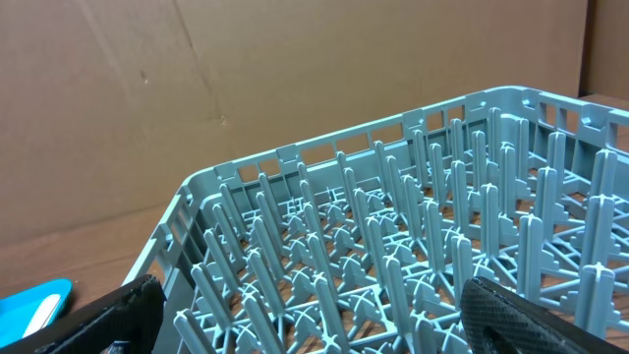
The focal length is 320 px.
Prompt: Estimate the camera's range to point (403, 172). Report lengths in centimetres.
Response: about 46.8 centimetres

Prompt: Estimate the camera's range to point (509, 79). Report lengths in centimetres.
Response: about 57.1 centimetres

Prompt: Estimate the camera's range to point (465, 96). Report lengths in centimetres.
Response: about 45.0 centimetres

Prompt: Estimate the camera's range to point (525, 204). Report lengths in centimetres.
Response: about 37.5 centimetres

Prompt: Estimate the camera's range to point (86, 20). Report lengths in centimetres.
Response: about 50.6 centimetres

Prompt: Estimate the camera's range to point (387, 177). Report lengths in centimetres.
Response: about 44.5 centimetres

